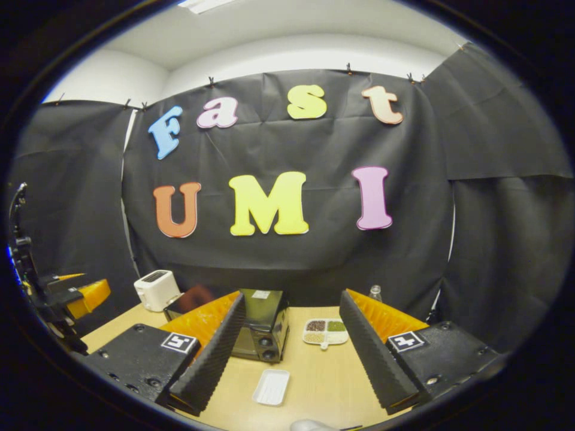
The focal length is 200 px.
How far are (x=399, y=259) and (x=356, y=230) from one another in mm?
266

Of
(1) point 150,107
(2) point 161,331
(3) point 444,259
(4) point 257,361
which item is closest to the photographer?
(2) point 161,331

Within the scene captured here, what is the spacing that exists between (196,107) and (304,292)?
1.208 metres

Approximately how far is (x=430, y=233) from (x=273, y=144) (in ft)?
2.812

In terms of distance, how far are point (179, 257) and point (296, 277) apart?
1.976 ft

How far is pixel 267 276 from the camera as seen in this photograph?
31.70 inches

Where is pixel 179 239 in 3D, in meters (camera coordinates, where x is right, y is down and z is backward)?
(-0.549, 0.133, -0.853)

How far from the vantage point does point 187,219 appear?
83.7cm

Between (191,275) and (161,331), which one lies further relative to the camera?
(191,275)

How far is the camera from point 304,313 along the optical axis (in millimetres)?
703

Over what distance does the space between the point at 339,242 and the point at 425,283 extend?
1.764ft

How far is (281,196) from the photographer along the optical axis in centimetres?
80.3

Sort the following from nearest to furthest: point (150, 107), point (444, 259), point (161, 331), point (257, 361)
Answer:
point (161, 331)
point (257, 361)
point (444, 259)
point (150, 107)

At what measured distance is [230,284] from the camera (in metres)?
0.824

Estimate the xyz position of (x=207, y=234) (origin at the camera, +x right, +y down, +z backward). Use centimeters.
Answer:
(-37.6, 10.2, -84.0)

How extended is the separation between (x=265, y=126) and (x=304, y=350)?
1027 millimetres

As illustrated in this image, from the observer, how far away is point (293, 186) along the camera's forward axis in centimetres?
79.6

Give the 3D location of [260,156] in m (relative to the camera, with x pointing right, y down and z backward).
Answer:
(-0.118, -0.297, -0.806)

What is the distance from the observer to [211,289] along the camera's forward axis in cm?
59.9

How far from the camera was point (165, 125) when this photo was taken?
0.797m

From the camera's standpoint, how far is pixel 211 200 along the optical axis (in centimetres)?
83.1

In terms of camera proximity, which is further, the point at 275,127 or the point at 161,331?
the point at 275,127

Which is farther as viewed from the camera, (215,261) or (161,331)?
(215,261)
